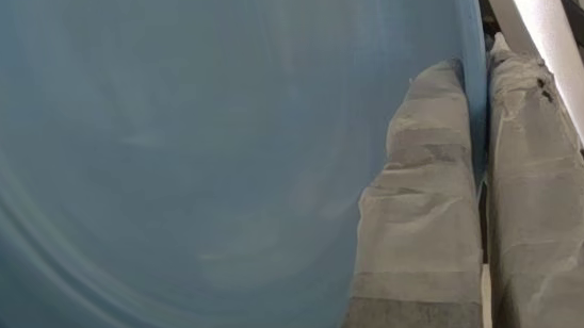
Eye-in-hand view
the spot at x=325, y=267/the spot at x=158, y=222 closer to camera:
The spot at x=325, y=267.
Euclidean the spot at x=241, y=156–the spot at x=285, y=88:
2.7 centimeters.
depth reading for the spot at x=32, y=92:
22.7 centimeters.
